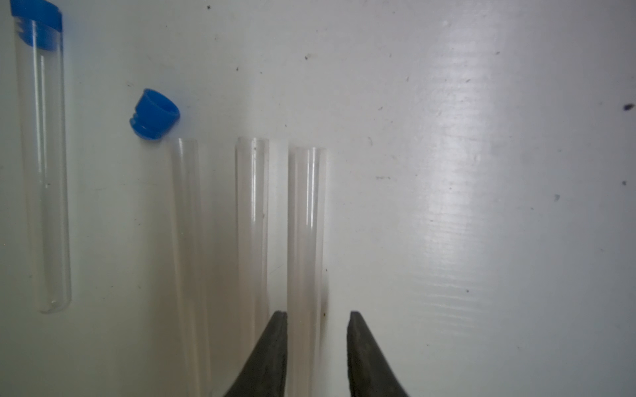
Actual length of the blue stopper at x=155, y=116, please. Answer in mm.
roughly 23 mm
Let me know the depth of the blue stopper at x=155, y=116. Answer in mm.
roughly 109 mm
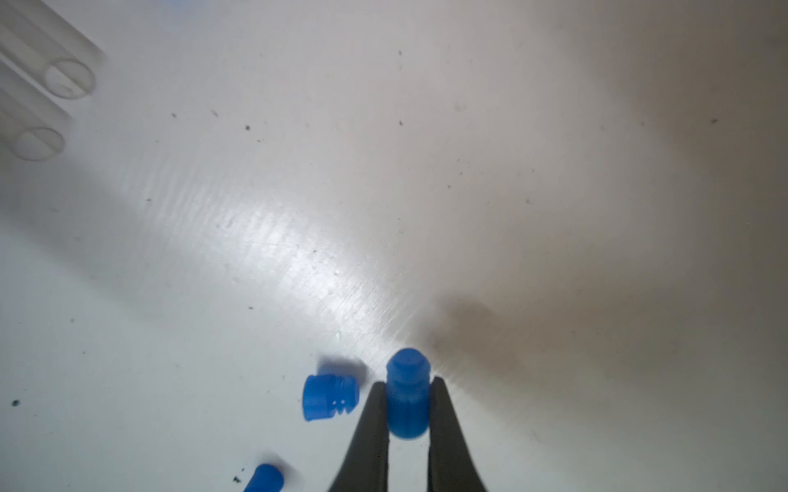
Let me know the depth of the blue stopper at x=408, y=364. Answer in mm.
roughly 86 mm
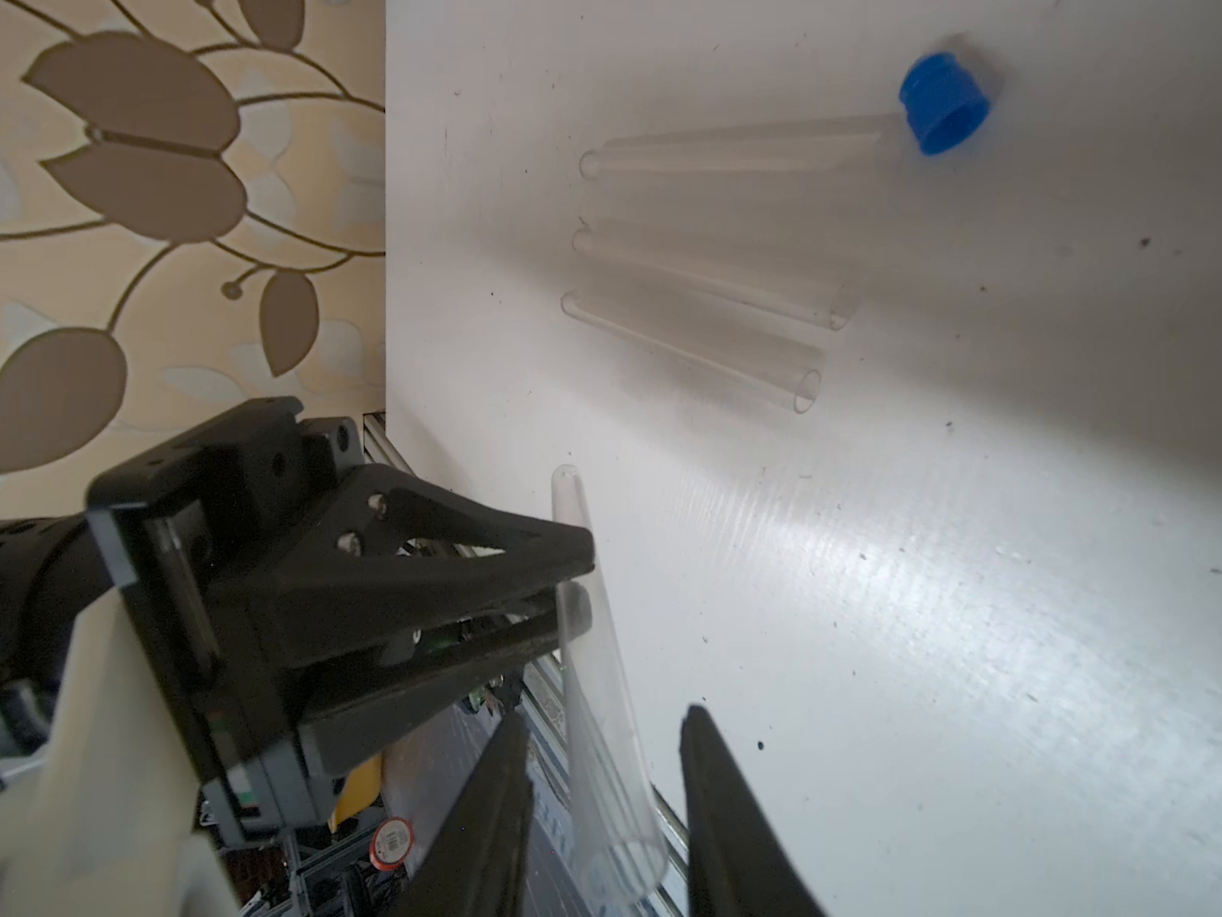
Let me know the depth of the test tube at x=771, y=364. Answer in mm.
roughly 190 mm
